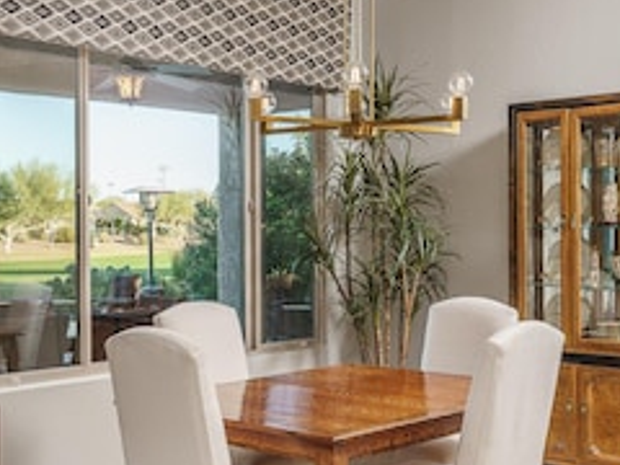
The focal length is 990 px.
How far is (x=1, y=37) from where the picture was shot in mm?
4420

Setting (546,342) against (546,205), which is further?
(546,205)

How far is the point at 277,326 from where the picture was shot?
5.86 m

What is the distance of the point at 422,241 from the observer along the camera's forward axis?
5583 mm

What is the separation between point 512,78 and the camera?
552cm

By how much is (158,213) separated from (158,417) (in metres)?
2.51

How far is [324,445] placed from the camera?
2.71 meters

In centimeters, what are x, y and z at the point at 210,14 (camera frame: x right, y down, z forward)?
(-53, -115, 522)

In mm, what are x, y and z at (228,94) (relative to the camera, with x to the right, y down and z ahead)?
(-462, -778, 5586)

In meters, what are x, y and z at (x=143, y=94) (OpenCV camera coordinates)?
(-0.87, -0.71, 5.12)

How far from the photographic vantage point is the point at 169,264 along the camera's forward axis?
17.3 feet

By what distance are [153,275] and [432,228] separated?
164 centimetres

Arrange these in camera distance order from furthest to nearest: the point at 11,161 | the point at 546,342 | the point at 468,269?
the point at 468,269 → the point at 11,161 → the point at 546,342

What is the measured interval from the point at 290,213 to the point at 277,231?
0.47 ft

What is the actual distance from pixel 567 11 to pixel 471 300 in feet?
6.56

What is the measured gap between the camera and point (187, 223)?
5.37m

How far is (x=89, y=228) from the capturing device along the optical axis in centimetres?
480

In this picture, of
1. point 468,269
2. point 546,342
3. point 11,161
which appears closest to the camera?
point 546,342

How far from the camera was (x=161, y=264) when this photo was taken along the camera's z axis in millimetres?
5219

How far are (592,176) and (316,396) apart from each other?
2.23m

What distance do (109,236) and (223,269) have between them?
0.85m

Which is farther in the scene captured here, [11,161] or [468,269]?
[468,269]
